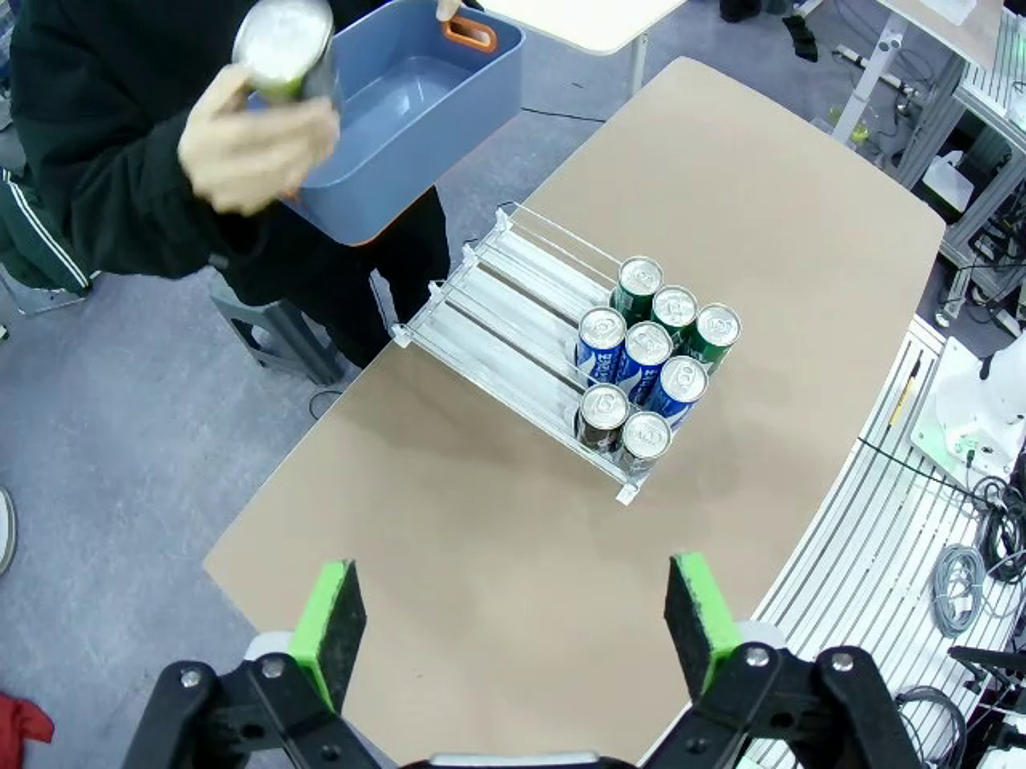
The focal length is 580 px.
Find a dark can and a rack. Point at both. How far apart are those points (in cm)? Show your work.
Dark can: at (603, 409), depth ≈ 60.2 cm
Rack: at (500, 321), depth ≈ 77.4 cm
Offset in the image plane ≈ 15.9 cm
Depth offset = 77.4 - 60.2 = 17.2 cm
Total distance = √(offset in the image plane² + depth offset²) = √(15.9² + 17.2²) = 23.4 cm
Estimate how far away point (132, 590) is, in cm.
150.7
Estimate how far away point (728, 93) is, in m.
0.91
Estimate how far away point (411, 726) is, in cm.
60.9
